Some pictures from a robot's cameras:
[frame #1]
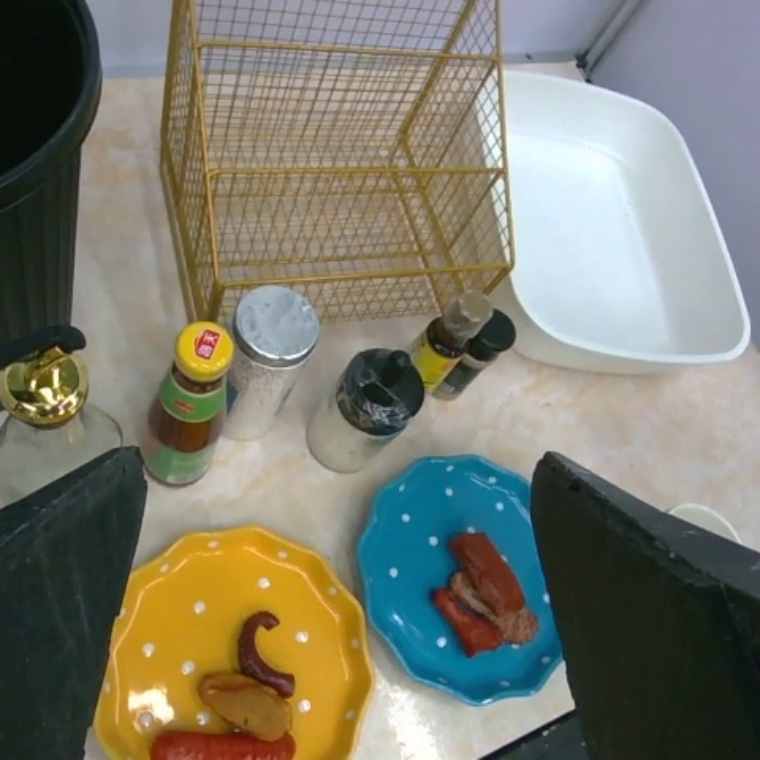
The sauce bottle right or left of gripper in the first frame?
Left
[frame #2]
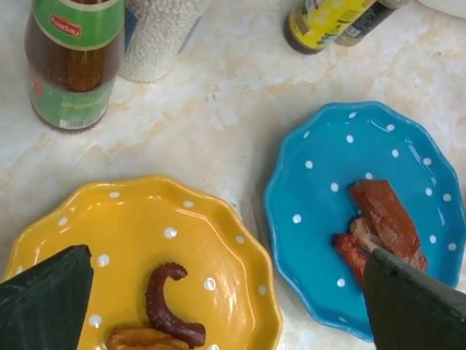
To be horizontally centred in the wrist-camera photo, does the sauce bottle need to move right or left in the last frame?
Right
